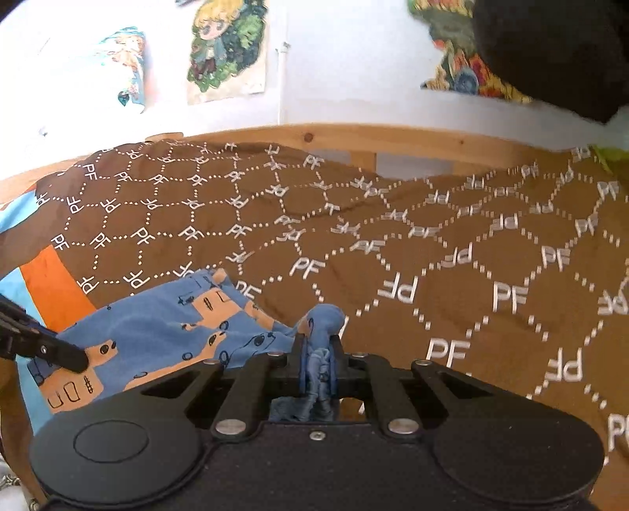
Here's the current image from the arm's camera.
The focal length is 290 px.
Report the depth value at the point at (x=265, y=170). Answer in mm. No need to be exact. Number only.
511
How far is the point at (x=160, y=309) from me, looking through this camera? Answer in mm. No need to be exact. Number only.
210
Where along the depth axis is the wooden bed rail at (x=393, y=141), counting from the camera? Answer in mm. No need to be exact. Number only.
484
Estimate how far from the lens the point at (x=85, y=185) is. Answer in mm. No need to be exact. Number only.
370
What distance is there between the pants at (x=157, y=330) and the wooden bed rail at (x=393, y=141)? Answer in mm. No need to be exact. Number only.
479
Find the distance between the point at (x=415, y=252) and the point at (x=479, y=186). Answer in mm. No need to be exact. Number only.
208
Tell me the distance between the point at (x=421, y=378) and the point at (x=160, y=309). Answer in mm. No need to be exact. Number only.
206
